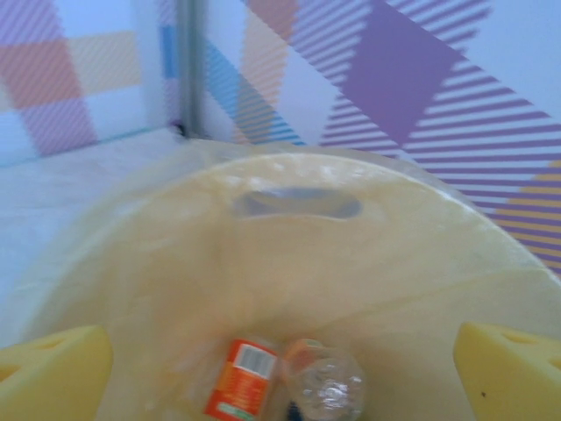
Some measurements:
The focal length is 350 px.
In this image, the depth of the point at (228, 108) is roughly 54 centimetres.
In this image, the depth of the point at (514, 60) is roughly 21 centimetres.
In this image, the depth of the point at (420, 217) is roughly 22 centimetres.
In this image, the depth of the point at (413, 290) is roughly 25 centimetres.
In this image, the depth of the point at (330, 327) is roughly 32 centimetres.
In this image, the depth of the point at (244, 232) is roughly 23 centimetres.
